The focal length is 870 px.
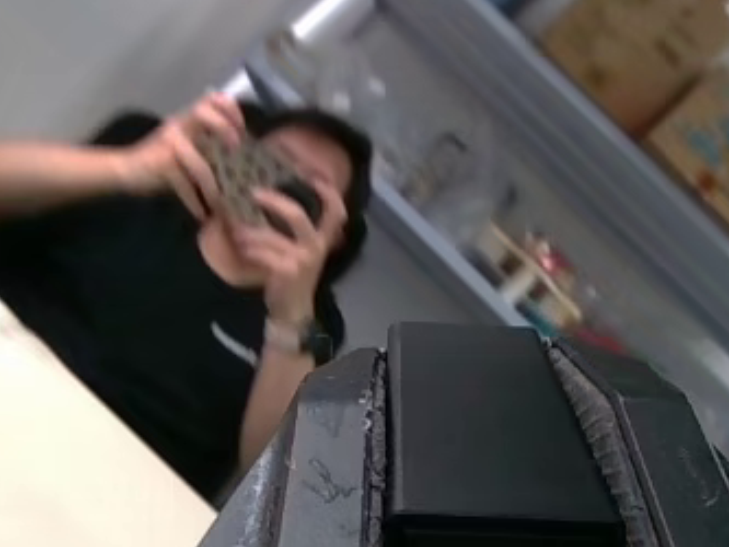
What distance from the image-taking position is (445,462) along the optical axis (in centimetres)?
7.1

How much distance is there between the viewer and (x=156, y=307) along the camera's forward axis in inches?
40.28

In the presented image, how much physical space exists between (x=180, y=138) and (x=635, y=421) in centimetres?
79.5

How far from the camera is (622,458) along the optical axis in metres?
0.07

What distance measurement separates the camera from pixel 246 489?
72mm

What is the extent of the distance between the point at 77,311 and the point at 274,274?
0.907ft

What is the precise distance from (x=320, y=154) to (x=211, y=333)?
276mm

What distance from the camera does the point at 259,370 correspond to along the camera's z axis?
3.315 ft

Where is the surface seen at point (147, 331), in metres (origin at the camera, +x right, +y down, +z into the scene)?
(-0.253, 0.069, 1.014)

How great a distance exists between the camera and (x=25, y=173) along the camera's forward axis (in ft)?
2.99

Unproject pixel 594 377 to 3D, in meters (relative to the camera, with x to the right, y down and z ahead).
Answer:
(0.021, 0.010, 0.080)

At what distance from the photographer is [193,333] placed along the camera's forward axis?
3.400 ft

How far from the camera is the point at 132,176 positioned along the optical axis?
35.83 inches

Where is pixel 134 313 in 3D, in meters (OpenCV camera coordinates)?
(-0.268, 0.048, 1.012)

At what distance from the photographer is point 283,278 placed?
85.8cm

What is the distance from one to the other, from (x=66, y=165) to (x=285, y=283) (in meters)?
0.28

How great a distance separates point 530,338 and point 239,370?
0.98 meters
